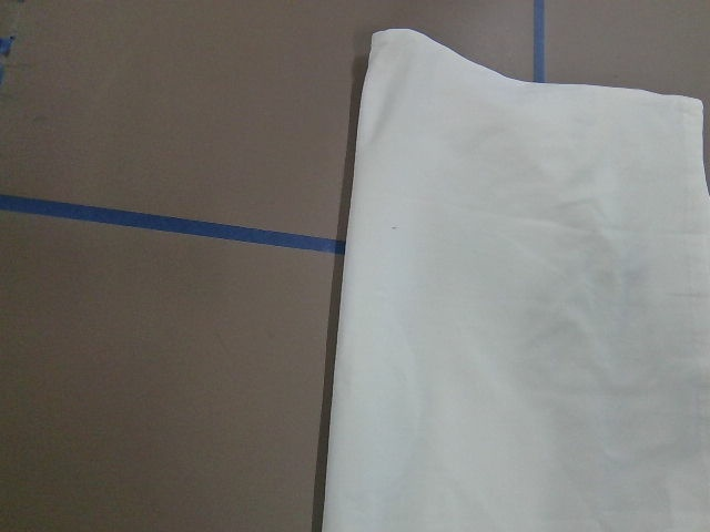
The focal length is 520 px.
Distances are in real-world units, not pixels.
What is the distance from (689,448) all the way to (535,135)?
0.27 metres

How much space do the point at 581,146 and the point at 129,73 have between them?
355 millimetres

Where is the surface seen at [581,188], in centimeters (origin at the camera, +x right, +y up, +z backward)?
(18.4, 6.5, -42.0)

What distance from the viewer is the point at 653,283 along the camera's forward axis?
41.1 centimetres

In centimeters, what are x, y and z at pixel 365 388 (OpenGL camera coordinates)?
(0.7, -8.0, -34.5)

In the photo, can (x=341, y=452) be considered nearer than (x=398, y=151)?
Yes

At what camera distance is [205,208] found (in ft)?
1.16

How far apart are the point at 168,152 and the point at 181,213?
0.04 m

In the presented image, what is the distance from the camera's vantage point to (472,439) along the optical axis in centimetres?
35.6

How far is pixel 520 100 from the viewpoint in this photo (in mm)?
425

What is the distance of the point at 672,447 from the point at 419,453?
0.20m

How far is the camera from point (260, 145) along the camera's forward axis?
1.211 feet

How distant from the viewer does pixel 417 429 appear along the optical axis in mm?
350

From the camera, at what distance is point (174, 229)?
0.34 meters

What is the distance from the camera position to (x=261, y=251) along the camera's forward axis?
0.35m

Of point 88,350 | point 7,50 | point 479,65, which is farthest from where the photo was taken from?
point 479,65

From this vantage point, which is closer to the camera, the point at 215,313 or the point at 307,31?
the point at 215,313

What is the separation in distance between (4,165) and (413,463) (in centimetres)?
33.1

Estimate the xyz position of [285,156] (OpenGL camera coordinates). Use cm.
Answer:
(-5.0, 8.1, -37.2)

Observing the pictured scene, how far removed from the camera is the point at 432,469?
349 millimetres

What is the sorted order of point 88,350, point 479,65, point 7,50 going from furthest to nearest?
1. point 479,65
2. point 7,50
3. point 88,350

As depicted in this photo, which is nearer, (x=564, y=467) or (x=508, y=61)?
(x=564, y=467)

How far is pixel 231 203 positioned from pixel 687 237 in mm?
373
